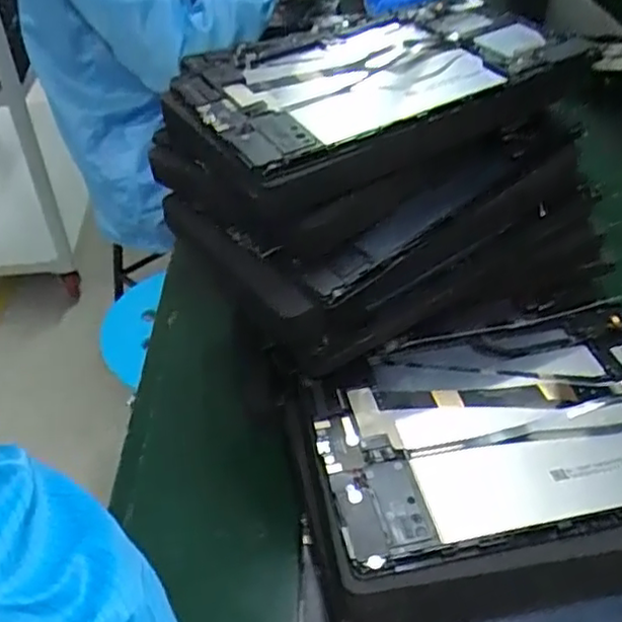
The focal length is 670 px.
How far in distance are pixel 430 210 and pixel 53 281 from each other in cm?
152.0

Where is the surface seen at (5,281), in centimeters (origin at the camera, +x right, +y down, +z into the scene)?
(-82.3, -8.0, 179.5)

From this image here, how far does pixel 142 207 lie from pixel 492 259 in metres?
0.935

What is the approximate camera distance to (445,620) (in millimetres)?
332

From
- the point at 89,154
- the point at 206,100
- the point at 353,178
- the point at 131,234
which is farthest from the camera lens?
the point at 131,234

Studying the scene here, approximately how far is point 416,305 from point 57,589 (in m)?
0.252

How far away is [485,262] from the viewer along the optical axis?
43.2 centimetres

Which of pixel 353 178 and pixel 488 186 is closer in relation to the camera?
pixel 353 178

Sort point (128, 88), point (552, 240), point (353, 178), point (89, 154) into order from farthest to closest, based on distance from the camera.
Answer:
point (89, 154)
point (128, 88)
point (552, 240)
point (353, 178)

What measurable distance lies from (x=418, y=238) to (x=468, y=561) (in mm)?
182

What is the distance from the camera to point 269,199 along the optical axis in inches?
14.72

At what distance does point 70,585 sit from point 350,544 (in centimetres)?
13.3

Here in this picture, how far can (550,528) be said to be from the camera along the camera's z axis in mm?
322

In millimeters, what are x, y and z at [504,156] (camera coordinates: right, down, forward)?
(121, -96, 421)

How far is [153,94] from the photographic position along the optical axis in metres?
1.112

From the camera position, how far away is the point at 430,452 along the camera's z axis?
1.185 feet

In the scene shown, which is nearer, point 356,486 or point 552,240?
point 356,486

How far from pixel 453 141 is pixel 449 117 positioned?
15 mm

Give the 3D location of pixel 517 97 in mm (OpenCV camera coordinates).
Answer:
(126, -130, 413)

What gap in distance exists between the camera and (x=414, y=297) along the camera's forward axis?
1.355 ft

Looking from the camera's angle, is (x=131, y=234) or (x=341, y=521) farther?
(x=131, y=234)

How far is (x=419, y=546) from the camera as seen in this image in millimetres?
315

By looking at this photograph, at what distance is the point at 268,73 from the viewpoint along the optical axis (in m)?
0.444
